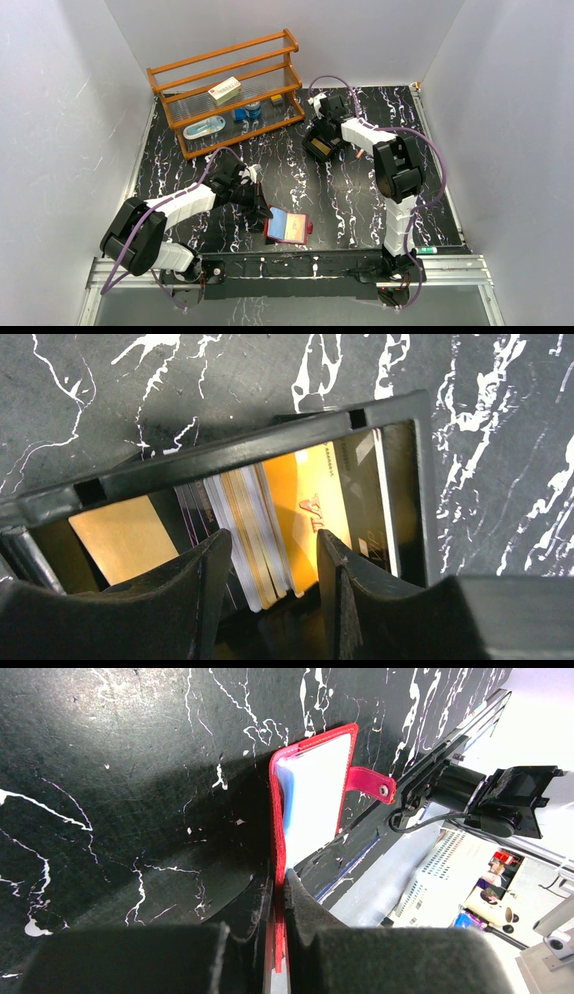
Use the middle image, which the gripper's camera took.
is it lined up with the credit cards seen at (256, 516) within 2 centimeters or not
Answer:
yes
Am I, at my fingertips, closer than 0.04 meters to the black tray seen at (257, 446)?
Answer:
no
